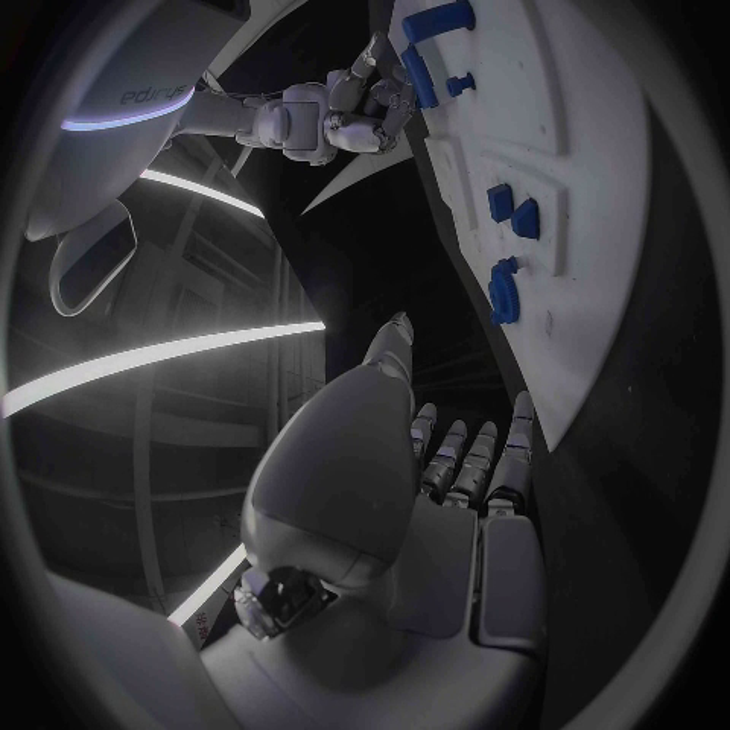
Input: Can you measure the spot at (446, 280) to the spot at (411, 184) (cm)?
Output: Around 57.1 centimeters
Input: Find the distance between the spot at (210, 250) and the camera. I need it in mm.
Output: Around 2102 millimeters
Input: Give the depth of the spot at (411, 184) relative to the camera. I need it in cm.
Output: Around 114.7 centimeters
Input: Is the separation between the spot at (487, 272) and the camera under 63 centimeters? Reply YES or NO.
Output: YES
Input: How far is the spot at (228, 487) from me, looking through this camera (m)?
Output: Around 1.878 meters
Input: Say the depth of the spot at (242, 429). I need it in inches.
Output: Around 73.3 inches
